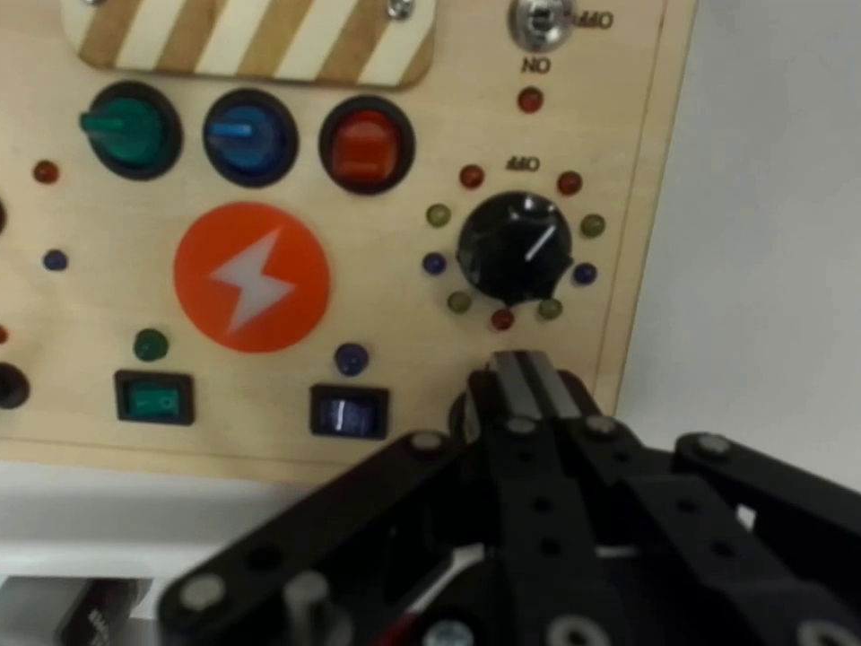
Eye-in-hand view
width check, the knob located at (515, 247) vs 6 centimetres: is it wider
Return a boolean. False
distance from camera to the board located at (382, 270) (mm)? 162 millimetres.
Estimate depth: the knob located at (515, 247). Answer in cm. 15.0 centimetres.
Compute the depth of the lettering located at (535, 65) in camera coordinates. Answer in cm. 14.4 centimetres.
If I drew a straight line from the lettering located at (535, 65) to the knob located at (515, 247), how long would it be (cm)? 4.0 centimetres.
